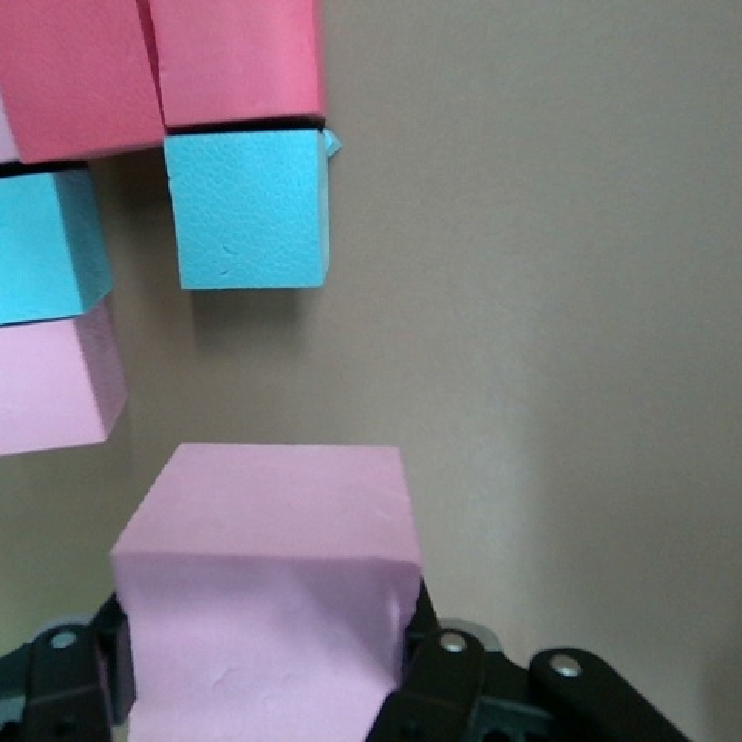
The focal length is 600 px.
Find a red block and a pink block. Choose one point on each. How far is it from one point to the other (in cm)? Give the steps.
Red block: pixel (71, 61), depth ≈ 21.7 cm
Pink block: pixel (268, 560), depth ≈ 11.7 cm
Difference in the image plane ≈ 17.1 cm
Depth difference = 21.7 - 11.7 = 10.0 cm
Straight-line distance = √(difference in the image plane² + depth difference²) = √(17.1² + 10.0²) = 19.8 cm
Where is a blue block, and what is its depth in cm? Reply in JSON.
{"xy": [10, 248], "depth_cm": 23.9}
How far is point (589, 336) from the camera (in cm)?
29.7
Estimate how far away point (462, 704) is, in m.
0.093
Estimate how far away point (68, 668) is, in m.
0.104
